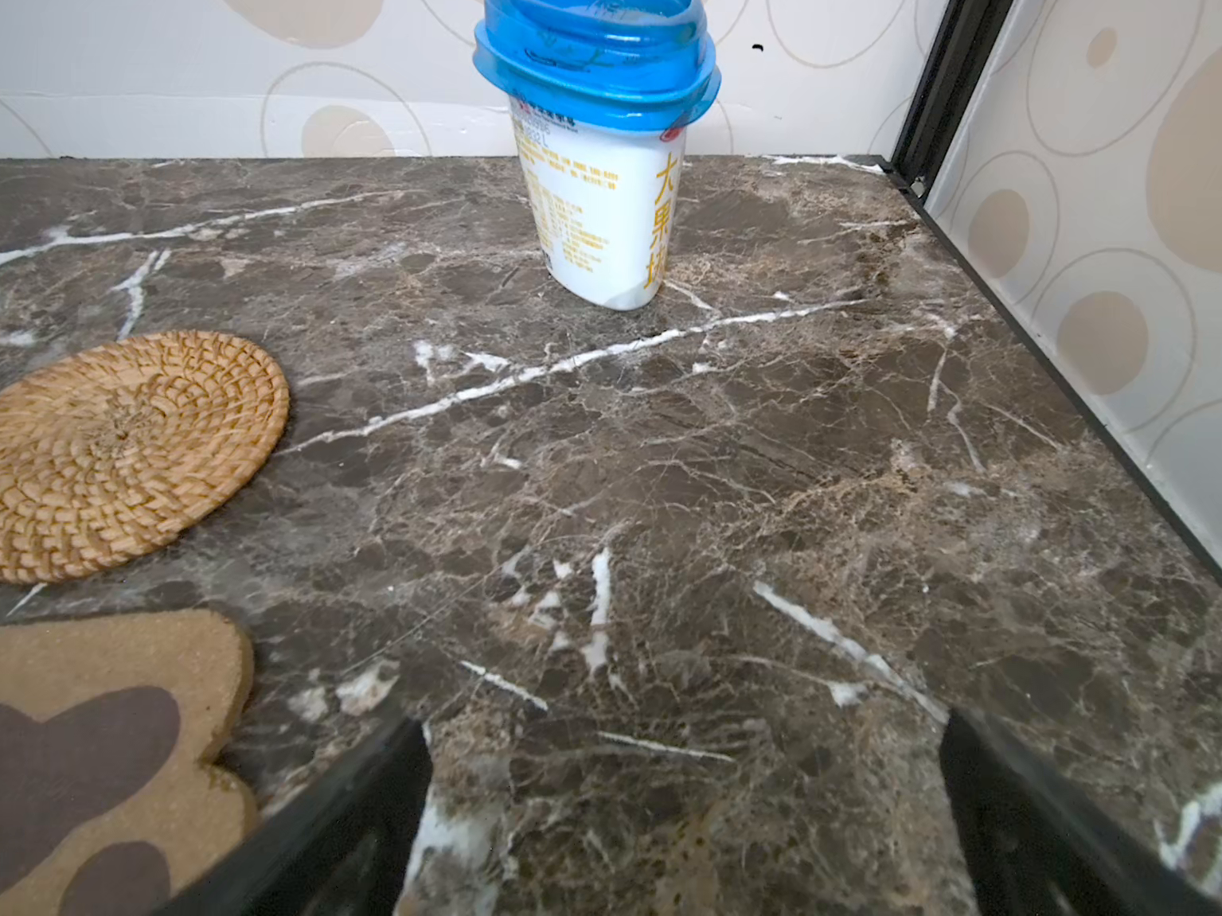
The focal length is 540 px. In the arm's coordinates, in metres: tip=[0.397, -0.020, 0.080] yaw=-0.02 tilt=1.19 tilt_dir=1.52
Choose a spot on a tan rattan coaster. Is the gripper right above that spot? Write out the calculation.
Tan rattan coaster: pixel (111, 446)
Spot straight below the gripper: (667, 812)
Error right in the image ≈ -0.206 m
Error up in the image ≈ 0.098 m
Image right, in the arm's axes = (cos(yaw), sin(yaw)) = (cos(-0.02), sin(-0.02)) = (1.000, -0.020)
Image up, in the arm's axes = (-sin(yaw), cos(yaw)) = (0.020, 1.000)
Move = error right × image right + error up × image up = -0.206 × (1.000, -0.020) + 0.098 × (0.020, 1.000) = (-0.204, 0.102) m
Target = tip + move = (0.397, -0.020) + (-0.204, 0.102) = (0.193, 0.082) m
Distance to move = √((-0.204)² + 0.102²) = 0.228 m
Lined up (within 0.02 m)? 0.228 ≥ 0.02, so no
